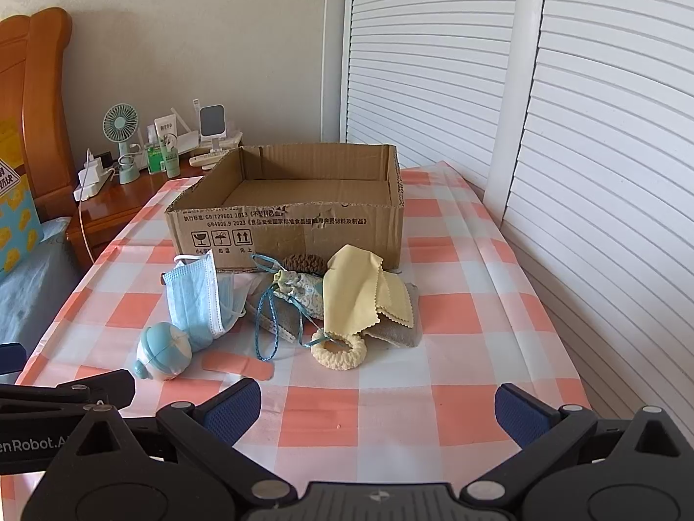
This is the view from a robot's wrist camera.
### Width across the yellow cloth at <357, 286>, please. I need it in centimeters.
7.9 cm

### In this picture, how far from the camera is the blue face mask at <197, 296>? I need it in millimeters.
301 mm

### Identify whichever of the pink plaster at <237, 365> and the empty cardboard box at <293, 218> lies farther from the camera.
the empty cardboard box

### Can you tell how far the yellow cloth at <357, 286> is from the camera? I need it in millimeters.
327 mm

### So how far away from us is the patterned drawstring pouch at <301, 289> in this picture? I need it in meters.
0.314 m

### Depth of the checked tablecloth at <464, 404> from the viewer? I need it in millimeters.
265 mm

